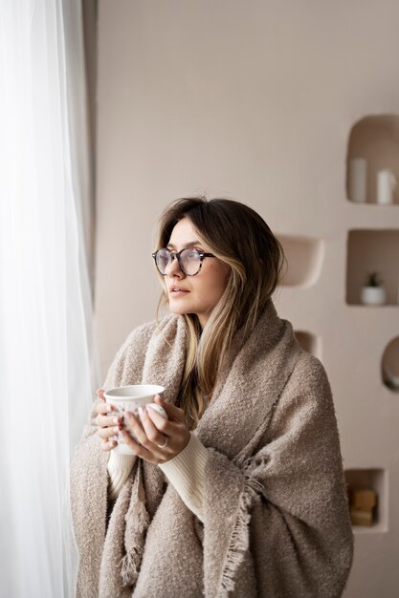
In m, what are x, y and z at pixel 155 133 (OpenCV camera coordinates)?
(-0.16, -0.59, 2.08)

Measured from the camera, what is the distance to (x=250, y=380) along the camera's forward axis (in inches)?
47.9

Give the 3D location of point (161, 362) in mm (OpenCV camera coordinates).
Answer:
(-86, 142, 1307)

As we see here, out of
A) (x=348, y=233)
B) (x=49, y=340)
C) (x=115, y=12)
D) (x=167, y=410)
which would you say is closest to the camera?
(x=167, y=410)

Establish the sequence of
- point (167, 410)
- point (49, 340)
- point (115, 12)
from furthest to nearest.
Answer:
1. point (115, 12)
2. point (49, 340)
3. point (167, 410)

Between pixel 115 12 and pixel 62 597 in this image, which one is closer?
pixel 62 597

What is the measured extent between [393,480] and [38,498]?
64.4 inches

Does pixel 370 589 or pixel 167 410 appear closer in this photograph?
pixel 167 410

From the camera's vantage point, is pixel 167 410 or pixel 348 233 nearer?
pixel 167 410

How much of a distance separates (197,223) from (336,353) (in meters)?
1.19

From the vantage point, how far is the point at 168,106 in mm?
2084

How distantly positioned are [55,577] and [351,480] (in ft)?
5.31

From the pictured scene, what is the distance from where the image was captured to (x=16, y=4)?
995 millimetres

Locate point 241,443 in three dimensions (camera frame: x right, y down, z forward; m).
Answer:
(0.09, 0.30, 1.19)

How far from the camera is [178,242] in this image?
1.26 meters

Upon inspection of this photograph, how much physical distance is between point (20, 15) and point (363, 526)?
2154 mm

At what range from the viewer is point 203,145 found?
6.92 feet

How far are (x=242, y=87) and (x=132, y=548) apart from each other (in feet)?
5.34

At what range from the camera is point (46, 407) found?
116 cm

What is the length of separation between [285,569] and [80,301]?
0.79 meters

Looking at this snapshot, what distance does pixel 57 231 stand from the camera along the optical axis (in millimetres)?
1219

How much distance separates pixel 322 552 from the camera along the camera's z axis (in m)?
1.16

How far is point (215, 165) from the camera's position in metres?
2.12
